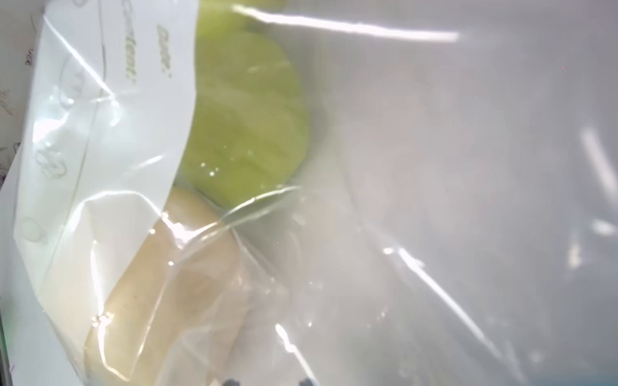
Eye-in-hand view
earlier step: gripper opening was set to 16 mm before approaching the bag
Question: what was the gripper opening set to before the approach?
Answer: 16 mm

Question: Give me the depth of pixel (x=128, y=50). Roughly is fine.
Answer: around 11 cm

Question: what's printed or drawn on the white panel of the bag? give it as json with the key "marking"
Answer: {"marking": "printed words like 'content:' and 'date:', a line and some faint doodles"}

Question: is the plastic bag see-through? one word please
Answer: yes

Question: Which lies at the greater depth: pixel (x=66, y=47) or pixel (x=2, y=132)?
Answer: pixel (x=2, y=132)

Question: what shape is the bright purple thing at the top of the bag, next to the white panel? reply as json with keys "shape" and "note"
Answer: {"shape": "rounded", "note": "it's green, not purple"}

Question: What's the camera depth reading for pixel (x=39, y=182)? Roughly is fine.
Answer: around 13 cm

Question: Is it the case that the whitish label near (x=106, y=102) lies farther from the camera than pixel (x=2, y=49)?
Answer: no

